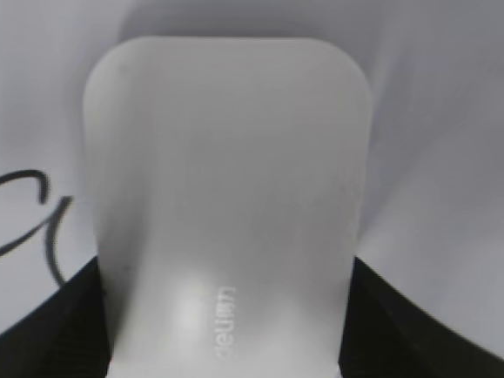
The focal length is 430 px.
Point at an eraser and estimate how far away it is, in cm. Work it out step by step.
Position in the image: (225, 200)
Edges: (96, 227), (357, 227)
Size in pixels = 357 - 96 = 261 px
Physical size: about 6.4 cm
Depth = focal length * physical size / size in pixels = 430 * 6.4 / 261 = 10.5 cm
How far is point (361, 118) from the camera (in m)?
0.098
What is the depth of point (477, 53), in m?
0.115
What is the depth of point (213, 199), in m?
0.101
